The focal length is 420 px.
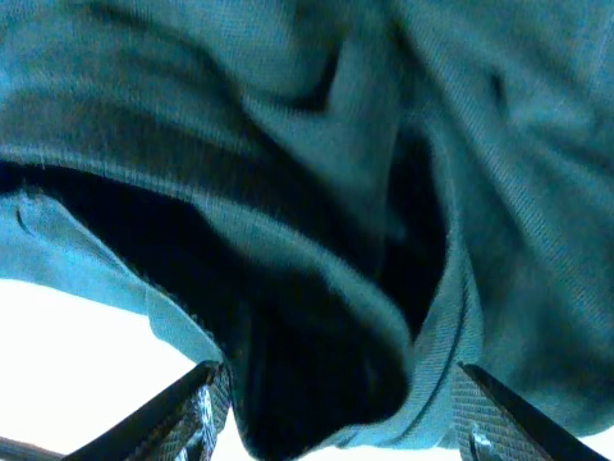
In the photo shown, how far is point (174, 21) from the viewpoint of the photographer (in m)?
0.111

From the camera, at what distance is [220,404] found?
9.4 centimetres

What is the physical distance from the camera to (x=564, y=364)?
12.7 centimetres

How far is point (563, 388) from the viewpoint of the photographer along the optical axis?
129 millimetres

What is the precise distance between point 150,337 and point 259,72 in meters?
0.170

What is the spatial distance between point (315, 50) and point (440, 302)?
0.257 ft

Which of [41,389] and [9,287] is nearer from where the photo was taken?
[9,287]

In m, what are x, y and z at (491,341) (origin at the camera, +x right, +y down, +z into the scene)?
(0.060, 0.036, 0.131)

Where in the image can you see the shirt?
[317, 256]

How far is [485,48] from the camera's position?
0.098 m

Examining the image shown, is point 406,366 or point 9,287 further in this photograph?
point 9,287

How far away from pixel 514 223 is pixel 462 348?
0.041m

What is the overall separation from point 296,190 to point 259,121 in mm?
21

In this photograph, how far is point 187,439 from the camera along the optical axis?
7.6 cm

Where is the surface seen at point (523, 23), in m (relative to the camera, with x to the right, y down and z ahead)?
(0.052, -0.049, 0.094)

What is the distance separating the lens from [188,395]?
0.075m

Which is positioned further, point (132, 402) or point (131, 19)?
point (132, 402)

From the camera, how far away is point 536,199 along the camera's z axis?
0.362 ft
